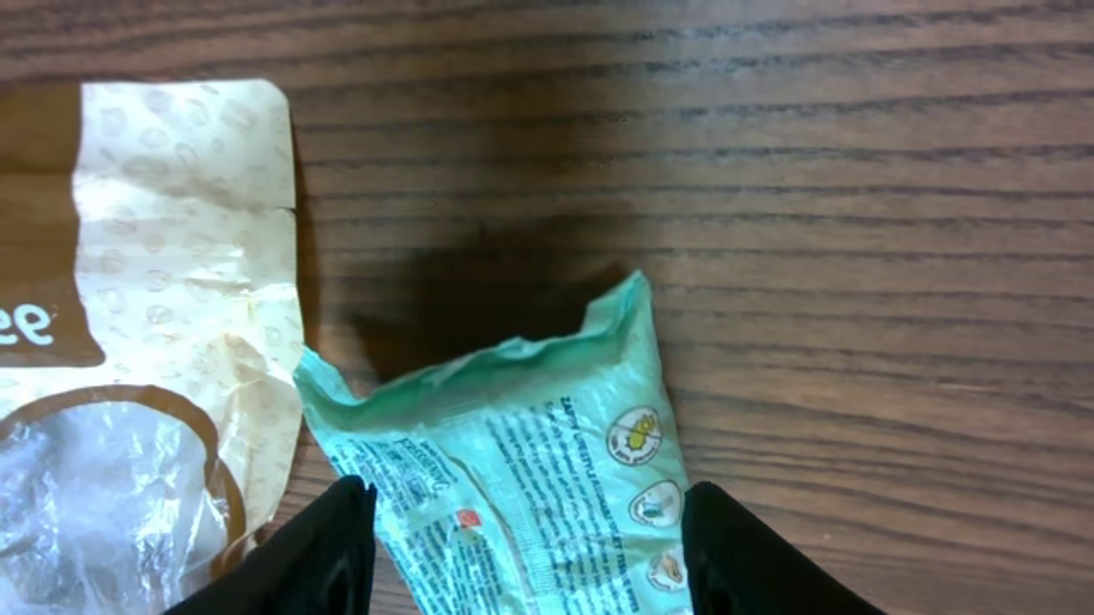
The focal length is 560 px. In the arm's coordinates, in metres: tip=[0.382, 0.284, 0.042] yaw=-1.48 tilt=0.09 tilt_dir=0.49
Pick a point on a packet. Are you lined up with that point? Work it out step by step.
Packet: pixel (510, 445)
Where the gripper would land: (544, 450)
Gap right in the picture ≈ -0.007 m
Gap up in the picture ≈ 0.002 m
Picture right, in the arm's axes = (cos(yaw), sin(yaw)) = (cos(-1.48), sin(-1.48)) = (0.091, -0.996)
Picture up, in the arm's axes = (-sin(yaw), cos(yaw)) = (0.996, 0.091)
Move = gap right × picture right + gap up × picture up = -0.007 × (0.091, -0.996) + 0.002 × (0.996, 0.091) = (0.001, 0.007) m
New position = tip + move = (0.382, 0.284) + (0.001, 0.007) = (0.383, 0.291) m
Distance to move = √(0.001² + 0.007²) = 0.007 m
Lined up (within 0.02 m)? 0.007 < 0.02, so yes
